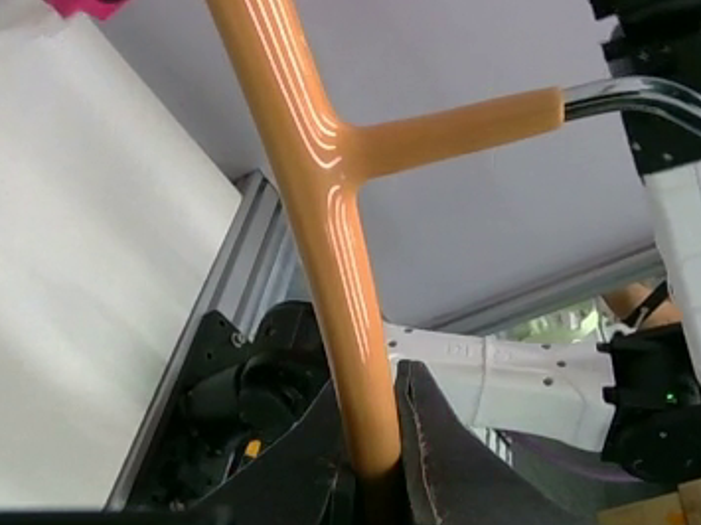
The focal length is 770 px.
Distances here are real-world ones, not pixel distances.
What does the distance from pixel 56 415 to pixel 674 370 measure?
413mm

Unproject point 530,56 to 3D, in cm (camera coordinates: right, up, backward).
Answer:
(16.8, 19.2, -71.8)

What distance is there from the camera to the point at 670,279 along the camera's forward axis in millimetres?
447

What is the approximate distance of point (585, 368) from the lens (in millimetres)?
526

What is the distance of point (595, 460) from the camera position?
544 mm

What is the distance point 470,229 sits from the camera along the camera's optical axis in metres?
0.860

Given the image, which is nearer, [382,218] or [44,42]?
[44,42]

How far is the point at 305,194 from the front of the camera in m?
0.084

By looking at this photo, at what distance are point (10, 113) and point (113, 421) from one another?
0.796 feet

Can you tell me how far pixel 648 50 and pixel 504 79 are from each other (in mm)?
381

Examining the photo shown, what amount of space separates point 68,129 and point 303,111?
23.65 inches

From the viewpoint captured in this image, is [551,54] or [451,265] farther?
[451,265]

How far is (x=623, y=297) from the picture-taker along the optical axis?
0.847 m

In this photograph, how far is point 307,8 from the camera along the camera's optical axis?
0.723 m

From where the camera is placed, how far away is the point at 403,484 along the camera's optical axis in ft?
0.293

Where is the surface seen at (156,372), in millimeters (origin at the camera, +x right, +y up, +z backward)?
(-152, -87, -614)

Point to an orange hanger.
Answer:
(265, 54)

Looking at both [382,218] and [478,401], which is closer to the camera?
[478,401]
